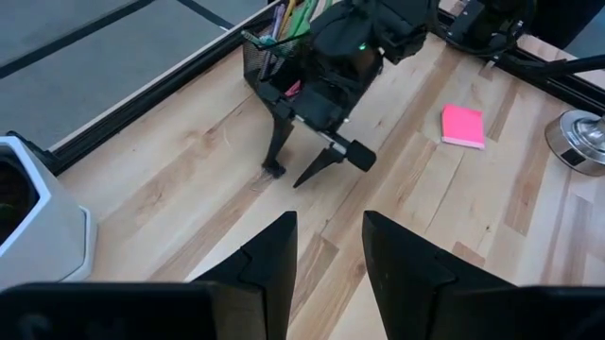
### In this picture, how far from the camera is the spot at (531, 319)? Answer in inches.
That's 1.5 inches.

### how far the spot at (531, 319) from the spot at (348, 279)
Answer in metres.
It comes to 0.375 metres.

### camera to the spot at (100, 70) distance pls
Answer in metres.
Roughly 1.553 metres.

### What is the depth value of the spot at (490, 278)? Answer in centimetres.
Roughly 6.2 centimetres from the viewpoint.

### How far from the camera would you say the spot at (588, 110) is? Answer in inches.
Estimated at 25.2 inches.

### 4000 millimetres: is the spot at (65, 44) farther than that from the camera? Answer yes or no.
No

